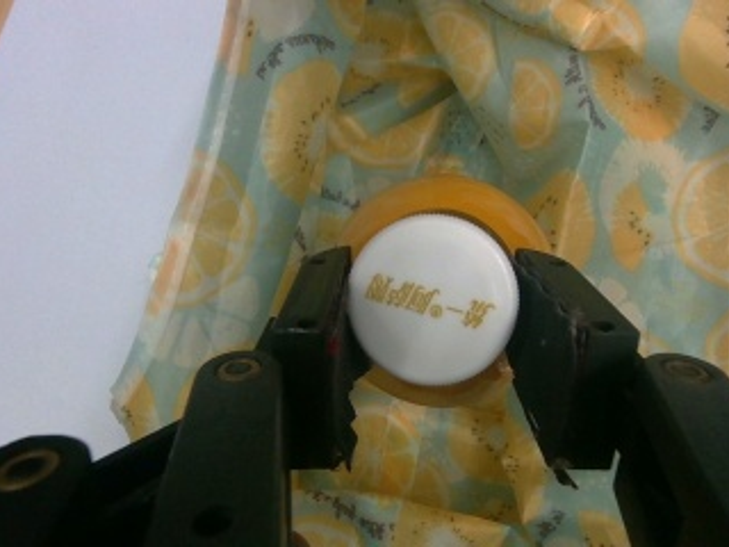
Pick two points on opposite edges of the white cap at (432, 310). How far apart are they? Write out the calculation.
Physical size ~ 2.5 cm
Endpoints: (432, 215), (432, 384)
Size in pixels = 384 - 215 = 169 px
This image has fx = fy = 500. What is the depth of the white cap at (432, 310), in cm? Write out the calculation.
Depth = focal length * physical size / size in pixels = 500 * 2.5 / 169 = 7.4 cm
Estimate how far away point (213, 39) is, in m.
0.26
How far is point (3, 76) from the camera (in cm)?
27.9
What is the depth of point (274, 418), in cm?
6.1
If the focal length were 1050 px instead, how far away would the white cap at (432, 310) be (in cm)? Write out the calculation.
Depth = focal length * physical size / size in pixels = 1050 * 2.5 / 169 = 15.5 cm
